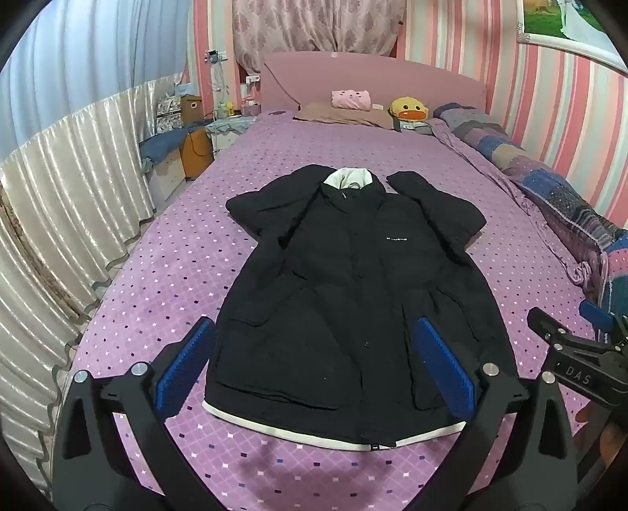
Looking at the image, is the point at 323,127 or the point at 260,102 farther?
the point at 260,102

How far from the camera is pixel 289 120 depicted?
1.46m

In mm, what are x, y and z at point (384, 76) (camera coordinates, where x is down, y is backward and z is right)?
(-1378, -1490, 551)

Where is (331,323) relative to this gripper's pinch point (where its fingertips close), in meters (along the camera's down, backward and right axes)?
(0.082, -0.253, 0.029)

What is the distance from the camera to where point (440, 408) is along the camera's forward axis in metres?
0.27

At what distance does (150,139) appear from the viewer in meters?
1.49

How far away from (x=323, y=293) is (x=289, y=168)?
622 millimetres

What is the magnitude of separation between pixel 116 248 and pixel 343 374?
1.50 meters

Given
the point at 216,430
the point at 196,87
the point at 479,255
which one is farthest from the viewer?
the point at 196,87

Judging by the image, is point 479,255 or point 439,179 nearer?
point 479,255

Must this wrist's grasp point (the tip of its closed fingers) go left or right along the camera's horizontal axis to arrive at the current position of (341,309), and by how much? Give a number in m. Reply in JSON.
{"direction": "right", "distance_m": 0.046}

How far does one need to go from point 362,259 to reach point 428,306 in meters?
0.17

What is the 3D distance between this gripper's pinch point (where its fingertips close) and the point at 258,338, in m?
0.23

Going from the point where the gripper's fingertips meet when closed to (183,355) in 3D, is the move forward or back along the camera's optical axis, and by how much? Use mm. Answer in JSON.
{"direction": "back", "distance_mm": 50}

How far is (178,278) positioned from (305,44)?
199.0 centimetres

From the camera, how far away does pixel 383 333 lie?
36.9 cm

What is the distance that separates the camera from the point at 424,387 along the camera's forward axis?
29.2cm

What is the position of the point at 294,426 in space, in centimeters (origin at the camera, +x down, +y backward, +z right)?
(23.0, -26.0, -2.7)

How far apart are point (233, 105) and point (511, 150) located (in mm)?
2161

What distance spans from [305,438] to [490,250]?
0.67 m

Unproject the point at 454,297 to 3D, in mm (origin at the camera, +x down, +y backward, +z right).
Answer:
(88, -411, 271)

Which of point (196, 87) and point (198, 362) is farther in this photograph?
point (196, 87)

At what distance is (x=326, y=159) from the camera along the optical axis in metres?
0.96

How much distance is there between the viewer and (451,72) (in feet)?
4.55

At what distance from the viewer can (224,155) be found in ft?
3.35

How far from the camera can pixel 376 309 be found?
40.2 centimetres

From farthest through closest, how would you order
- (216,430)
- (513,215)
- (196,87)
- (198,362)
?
1. (196,87)
2. (513,215)
3. (216,430)
4. (198,362)
